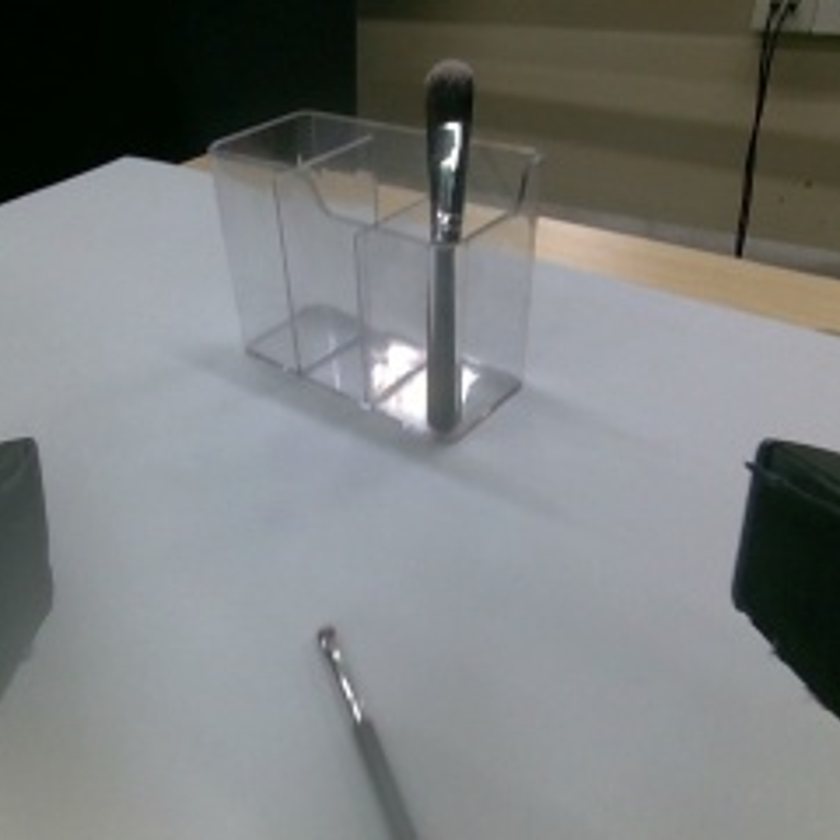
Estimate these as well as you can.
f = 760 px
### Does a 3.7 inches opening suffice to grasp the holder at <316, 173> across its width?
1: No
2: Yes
1

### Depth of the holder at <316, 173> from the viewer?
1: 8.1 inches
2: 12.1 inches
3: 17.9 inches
2

